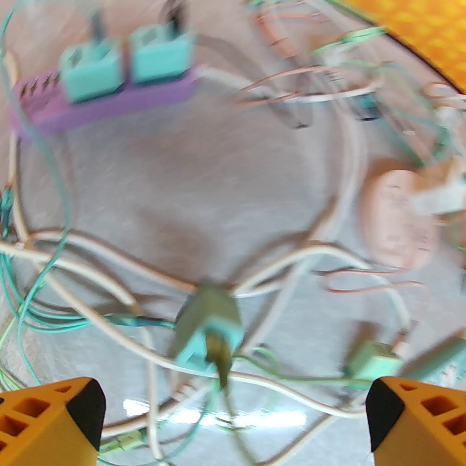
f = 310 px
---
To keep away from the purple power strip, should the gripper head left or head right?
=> Right.
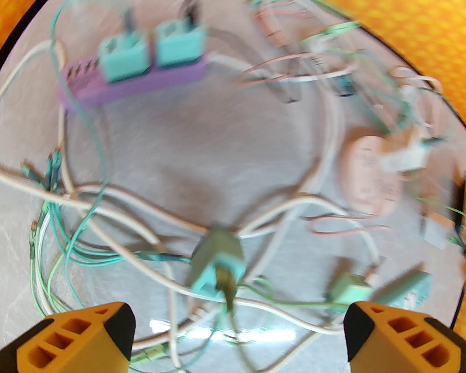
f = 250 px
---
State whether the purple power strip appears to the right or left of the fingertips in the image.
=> Left.
